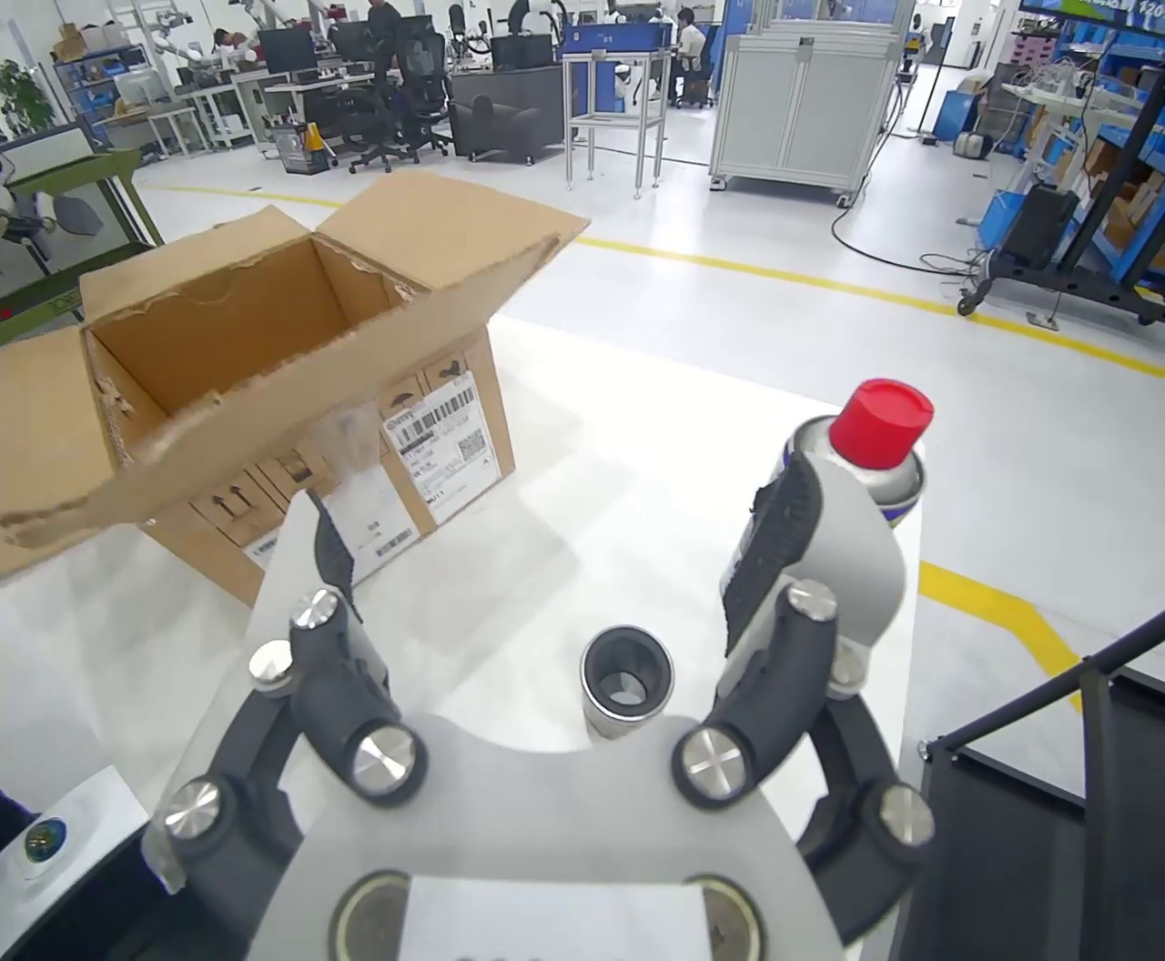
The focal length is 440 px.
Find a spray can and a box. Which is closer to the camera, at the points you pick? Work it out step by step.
Spray can: pixel (871, 439), depth ≈ 18.4 cm
Box: pixel (252, 361), depth ≈ 48.1 cm
Depths: 18.4 < 48.1
Answer: spray can
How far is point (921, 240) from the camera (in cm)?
224.1
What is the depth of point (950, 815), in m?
0.614
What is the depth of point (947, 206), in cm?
261.0
